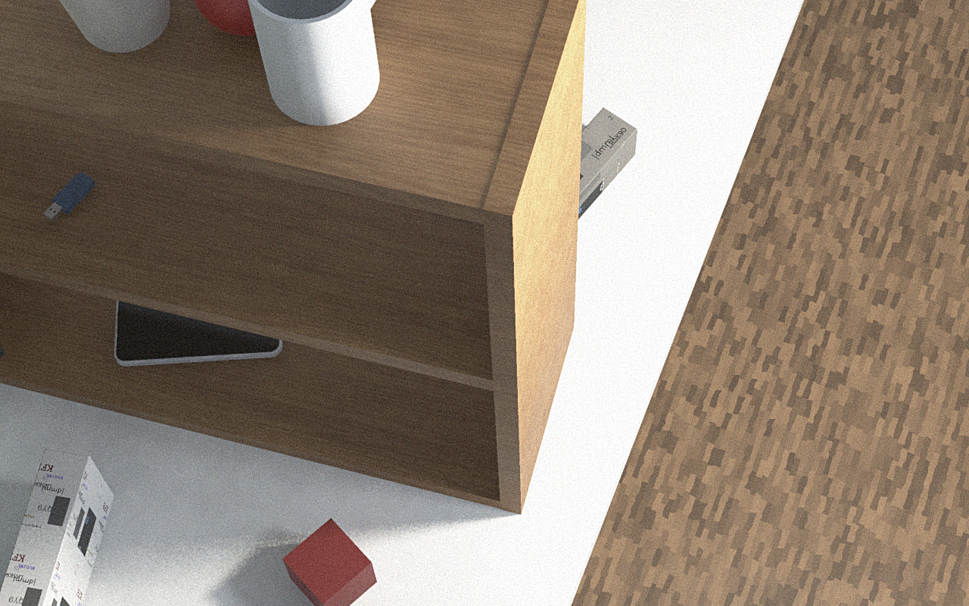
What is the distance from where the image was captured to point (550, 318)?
52.09 inches

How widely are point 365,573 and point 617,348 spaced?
29.9 cm

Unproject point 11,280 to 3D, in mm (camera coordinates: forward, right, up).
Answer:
(1538, -414, 20)

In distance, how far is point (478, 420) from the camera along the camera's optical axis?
146.5 cm

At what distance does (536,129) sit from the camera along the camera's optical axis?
3.376 feet

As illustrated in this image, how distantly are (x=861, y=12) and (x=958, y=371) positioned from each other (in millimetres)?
597

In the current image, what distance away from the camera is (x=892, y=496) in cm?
229.0

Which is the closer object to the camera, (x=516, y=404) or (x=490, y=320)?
(x=490, y=320)

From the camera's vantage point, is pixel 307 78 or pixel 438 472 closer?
pixel 307 78

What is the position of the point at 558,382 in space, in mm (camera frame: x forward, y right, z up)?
(1497, 63, -68)

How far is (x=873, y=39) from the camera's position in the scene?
261.5cm

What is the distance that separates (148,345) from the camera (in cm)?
149.6

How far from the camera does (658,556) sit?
226.2 cm

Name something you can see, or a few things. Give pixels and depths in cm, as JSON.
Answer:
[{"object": "plug", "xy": [70, 196], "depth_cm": 128.5}]

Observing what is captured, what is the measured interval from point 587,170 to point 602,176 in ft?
0.072

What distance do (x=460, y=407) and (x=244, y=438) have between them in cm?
18.2

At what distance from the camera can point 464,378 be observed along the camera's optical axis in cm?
122.9

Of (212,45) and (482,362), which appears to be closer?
(212,45)
